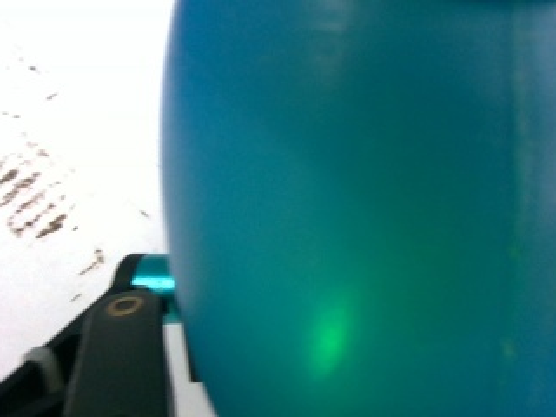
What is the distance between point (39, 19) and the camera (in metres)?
0.287

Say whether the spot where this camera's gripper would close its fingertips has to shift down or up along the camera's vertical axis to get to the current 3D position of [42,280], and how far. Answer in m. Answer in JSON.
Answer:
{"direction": "down", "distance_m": 0.029}

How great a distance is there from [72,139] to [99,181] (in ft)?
0.121

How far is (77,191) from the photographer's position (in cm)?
21.9

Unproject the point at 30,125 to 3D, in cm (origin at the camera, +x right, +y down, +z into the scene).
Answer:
(-15.0, -5.0, 24.2)

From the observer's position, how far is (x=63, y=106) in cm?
24.8

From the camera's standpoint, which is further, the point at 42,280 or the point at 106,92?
the point at 106,92

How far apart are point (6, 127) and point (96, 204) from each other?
85 millimetres

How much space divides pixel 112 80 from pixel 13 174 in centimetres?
8.3

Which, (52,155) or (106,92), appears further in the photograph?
(106,92)

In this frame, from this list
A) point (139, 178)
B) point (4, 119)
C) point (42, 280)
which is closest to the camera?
point (42, 280)

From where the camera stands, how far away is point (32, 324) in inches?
7.33

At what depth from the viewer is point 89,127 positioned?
240 millimetres

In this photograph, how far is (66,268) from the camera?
198 millimetres

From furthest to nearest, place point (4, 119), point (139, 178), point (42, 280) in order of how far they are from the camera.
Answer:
point (4, 119)
point (139, 178)
point (42, 280)

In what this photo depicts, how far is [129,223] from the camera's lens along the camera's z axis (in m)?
0.209

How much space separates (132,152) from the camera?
0.756 feet

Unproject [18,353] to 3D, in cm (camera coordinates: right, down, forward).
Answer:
(-11.7, 6.6, 18.0)

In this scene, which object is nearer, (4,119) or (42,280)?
(42,280)

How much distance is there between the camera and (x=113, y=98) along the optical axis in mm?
250

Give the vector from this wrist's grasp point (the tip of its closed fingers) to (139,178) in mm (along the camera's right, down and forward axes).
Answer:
(-96, -24, 111)

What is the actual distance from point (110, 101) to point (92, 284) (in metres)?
0.120

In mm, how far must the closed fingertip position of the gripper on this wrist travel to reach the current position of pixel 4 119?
236

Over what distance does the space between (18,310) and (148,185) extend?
86 millimetres

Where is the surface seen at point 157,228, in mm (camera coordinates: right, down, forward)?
(-64, 11, 207)

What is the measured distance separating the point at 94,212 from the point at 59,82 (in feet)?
0.346
